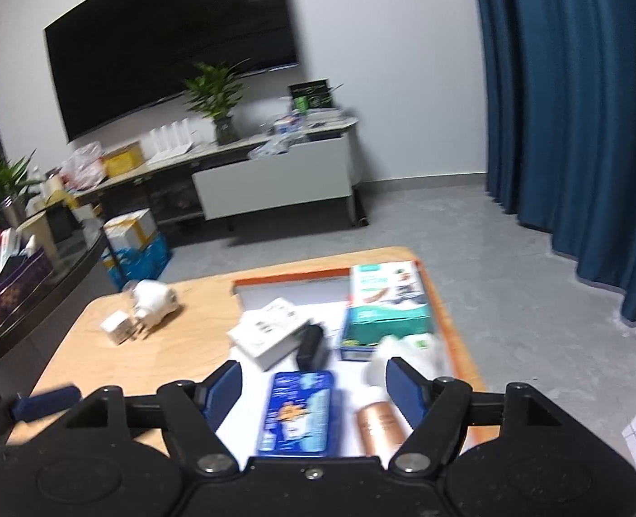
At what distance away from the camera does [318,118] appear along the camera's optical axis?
1407mm

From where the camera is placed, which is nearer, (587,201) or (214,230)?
(587,201)

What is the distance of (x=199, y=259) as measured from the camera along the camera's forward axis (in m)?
1.43

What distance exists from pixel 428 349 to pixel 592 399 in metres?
0.67

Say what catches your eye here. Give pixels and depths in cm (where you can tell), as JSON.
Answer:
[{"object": "copper bottle", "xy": [380, 424], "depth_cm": 22.6}, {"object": "white box", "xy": [269, 331], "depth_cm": 34.1}, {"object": "teal box", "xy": [387, 302], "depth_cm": 31.8}, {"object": "blue pack", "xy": [299, 415], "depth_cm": 24.2}, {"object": "white cup", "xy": [407, 352]}]

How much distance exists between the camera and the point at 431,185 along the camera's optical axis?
1733mm

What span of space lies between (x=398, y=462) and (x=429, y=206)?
1611 mm

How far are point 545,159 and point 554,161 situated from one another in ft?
0.12

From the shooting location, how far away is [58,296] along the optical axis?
0.49m

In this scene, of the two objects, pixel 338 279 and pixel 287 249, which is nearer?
pixel 338 279

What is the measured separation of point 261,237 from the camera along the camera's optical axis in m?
1.52

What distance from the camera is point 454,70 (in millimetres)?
1375

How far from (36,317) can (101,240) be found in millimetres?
280

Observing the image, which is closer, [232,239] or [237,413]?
[237,413]

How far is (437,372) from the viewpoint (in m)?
0.25

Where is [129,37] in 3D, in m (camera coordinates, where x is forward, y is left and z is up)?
(1.238, 0.949, 1.157)

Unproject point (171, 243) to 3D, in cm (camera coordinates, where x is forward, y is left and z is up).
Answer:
(165.3, 77.1, 9.1)

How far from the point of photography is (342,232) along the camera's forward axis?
1.44 meters
